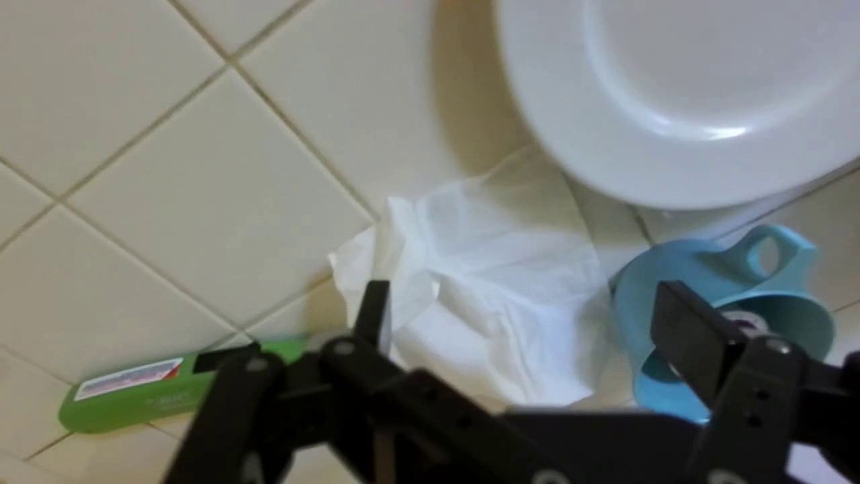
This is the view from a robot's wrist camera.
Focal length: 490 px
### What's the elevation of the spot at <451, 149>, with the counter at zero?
Its height is 0.0cm.

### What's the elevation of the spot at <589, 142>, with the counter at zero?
Its height is 1.9cm.

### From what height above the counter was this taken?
It's 21.0cm up.

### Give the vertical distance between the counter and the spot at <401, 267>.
It's 2.2cm up.

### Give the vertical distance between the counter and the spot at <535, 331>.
Its height is 2.5cm.

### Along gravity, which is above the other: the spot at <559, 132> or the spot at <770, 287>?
The spot at <770, 287> is higher.

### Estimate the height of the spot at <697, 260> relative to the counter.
It's 2.6cm up.

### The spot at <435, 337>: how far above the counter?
It's 3.5cm up.

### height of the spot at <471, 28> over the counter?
It's 0.0cm up.

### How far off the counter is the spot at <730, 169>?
Its height is 1.8cm.

